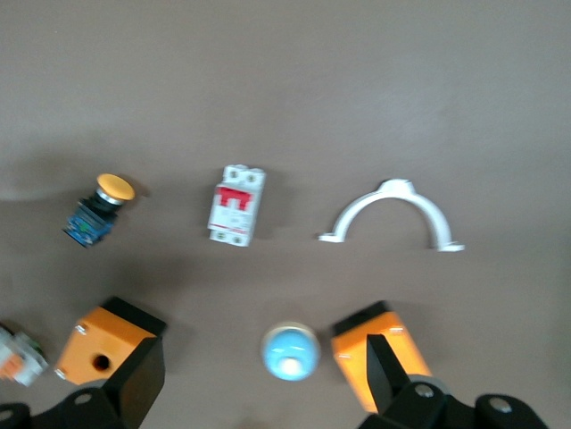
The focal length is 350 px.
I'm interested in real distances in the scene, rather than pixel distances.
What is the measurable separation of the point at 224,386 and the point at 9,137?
1.255 feet

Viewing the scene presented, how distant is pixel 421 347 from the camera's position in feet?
1.35

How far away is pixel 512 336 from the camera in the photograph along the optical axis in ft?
1.33

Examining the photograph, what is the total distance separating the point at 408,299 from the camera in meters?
0.40

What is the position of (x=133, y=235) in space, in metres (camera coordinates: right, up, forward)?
(-0.178, -0.023, 0.397)

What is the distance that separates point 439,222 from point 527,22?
0.715 ft

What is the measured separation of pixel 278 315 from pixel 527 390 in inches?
12.54

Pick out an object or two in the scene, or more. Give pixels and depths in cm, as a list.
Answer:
- blue dome (290,351): 37.6 cm

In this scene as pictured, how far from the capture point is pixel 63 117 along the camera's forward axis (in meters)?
0.38

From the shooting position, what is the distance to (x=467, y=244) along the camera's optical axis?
1.275ft

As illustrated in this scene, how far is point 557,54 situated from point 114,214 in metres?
0.50

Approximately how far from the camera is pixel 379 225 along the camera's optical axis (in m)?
0.39

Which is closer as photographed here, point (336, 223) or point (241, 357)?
point (336, 223)

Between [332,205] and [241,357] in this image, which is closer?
[332,205]

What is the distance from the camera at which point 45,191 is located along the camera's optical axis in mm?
391

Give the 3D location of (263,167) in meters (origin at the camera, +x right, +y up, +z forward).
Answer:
(-0.026, 0.053, 0.380)

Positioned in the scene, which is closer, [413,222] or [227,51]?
[227,51]

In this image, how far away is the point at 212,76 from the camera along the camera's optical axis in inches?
14.33
